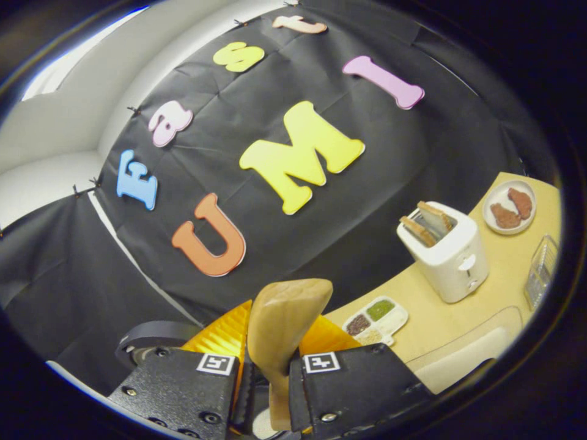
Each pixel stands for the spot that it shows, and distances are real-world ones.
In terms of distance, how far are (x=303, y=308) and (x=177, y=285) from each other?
87.6 centimetres

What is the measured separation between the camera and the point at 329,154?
1.985ft

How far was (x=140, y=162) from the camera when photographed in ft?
2.304

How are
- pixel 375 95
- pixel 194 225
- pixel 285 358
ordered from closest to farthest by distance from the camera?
pixel 285 358 → pixel 375 95 → pixel 194 225

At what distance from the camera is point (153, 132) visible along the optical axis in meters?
0.670

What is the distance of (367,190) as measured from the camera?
0.595 m

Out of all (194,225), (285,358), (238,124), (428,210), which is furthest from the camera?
(194,225)

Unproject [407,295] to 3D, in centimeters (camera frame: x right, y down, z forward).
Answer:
(30.6, 21.6, 41.7)

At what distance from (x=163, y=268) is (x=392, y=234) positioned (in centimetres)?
93.6

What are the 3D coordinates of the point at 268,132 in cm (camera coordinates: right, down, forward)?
(-8.0, -35.3, 63.3)

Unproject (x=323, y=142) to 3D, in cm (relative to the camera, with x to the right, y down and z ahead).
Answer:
(10.5, -29.0, 60.2)

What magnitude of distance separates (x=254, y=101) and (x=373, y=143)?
1.495 ft

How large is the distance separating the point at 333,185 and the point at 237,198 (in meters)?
0.339

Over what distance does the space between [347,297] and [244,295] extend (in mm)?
400

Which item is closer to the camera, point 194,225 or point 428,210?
point 428,210

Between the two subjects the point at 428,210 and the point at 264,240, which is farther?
the point at 264,240

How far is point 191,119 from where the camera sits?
64.1 cm

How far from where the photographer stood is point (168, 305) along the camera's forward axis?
2.191ft

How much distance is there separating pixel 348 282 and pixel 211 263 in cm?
52.6

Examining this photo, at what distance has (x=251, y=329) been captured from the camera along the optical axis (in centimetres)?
7.5

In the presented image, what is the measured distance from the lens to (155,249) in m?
0.731

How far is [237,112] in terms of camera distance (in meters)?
0.624
